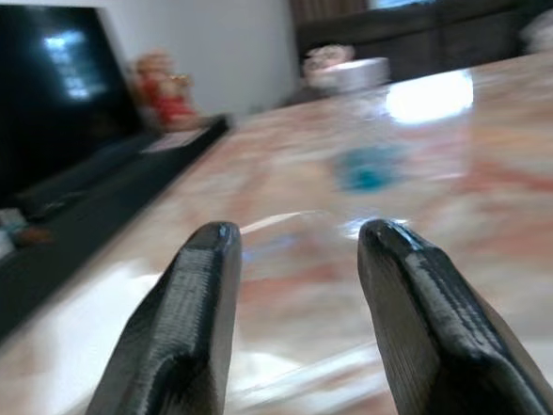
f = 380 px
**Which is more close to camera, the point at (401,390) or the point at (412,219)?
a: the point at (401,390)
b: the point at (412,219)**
a

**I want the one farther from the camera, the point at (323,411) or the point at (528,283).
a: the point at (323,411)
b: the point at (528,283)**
b

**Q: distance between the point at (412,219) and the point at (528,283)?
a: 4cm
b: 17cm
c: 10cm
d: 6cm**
c

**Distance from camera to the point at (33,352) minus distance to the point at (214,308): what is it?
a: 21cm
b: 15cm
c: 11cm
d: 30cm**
a

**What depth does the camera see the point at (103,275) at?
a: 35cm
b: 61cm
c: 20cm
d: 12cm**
a

